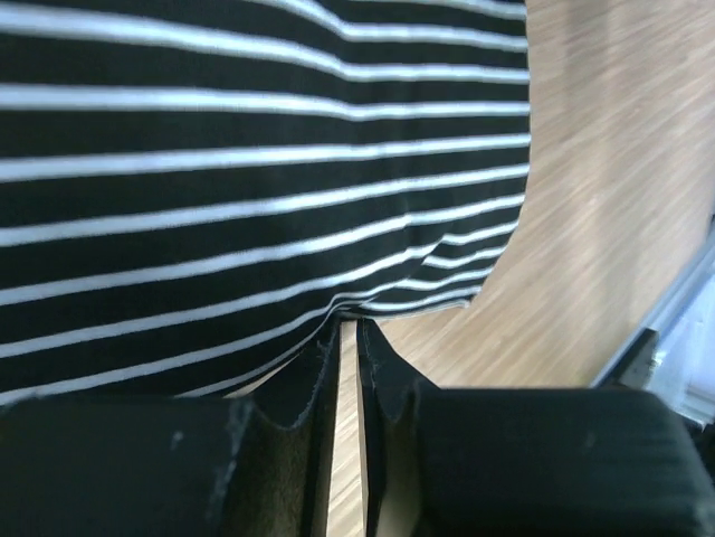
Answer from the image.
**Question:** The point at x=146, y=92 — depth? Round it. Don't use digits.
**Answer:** Nine centimetres

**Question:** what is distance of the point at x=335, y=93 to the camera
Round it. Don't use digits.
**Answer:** Eleven centimetres

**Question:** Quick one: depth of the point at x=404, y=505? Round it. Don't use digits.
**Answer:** Five centimetres

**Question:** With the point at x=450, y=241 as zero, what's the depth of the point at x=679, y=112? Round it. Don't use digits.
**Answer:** Sixteen centimetres

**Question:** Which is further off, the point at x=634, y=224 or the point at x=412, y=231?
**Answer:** The point at x=634, y=224

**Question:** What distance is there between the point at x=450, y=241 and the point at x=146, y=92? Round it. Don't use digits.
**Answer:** Eleven centimetres

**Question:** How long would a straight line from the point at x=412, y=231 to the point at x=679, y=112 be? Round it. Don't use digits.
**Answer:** Thirty centimetres

